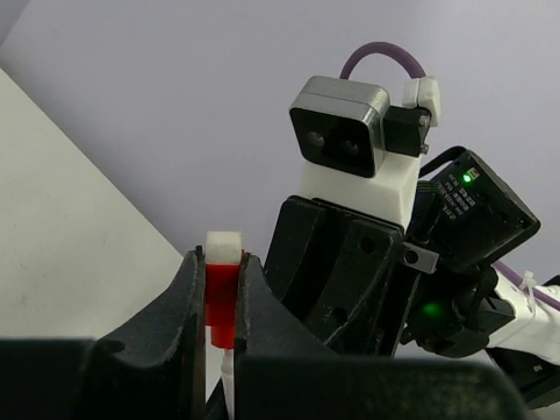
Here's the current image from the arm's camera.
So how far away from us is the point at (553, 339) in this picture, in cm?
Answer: Roughly 42.2 centimeters.
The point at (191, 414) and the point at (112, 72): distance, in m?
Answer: Roughly 0.778 meters.
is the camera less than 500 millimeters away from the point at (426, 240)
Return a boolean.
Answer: True
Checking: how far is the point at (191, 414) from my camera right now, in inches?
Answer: Roughly 2.4 inches.
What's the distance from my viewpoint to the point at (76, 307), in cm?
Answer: Roughly 55.2 centimeters.
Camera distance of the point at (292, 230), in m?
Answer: Roughly 0.216 meters.
